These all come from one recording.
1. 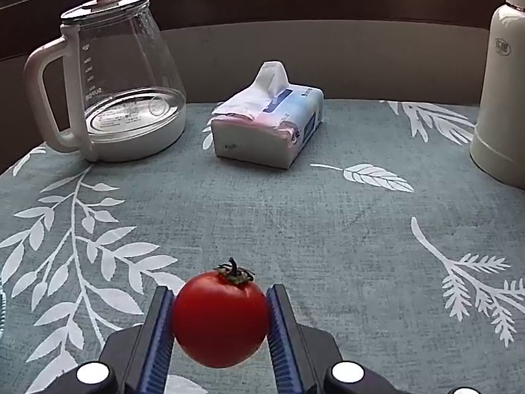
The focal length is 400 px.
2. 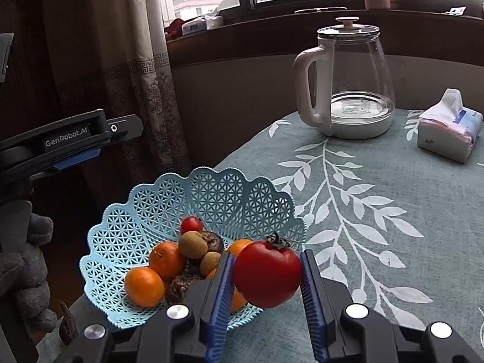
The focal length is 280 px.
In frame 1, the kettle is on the left.
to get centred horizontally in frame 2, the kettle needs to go left.
